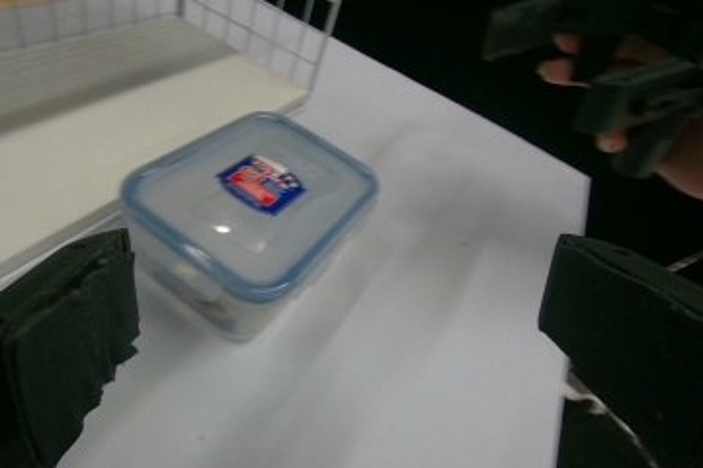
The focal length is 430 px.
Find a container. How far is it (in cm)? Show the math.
Location: (245, 205)
Endpoints: (173, 154), (320, 270)
Span in pixels = sqrt((320 - 173)^2 + (270 - 154)^2) = 187 px
True span ≈ 9.3 cm
Depth = focal length * true span / span in pixels = 430 * 9.3 / 187 = 21.4 cm
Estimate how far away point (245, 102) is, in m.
0.334
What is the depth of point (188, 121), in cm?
29.6
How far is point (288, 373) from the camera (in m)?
0.205
